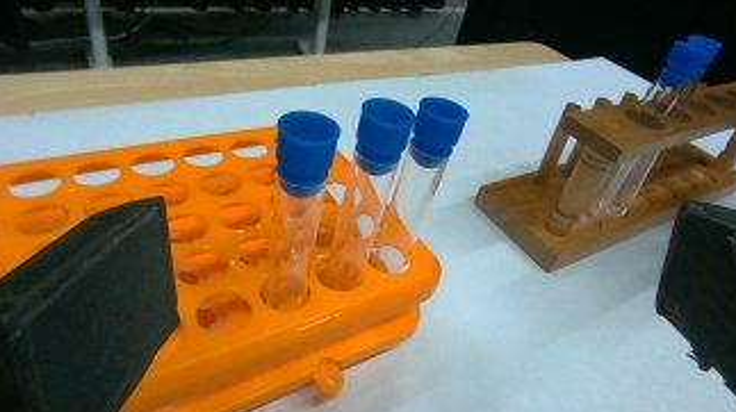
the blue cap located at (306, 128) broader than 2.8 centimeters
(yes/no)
No
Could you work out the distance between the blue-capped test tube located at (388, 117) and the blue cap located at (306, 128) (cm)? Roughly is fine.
3
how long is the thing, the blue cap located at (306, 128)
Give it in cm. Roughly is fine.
2
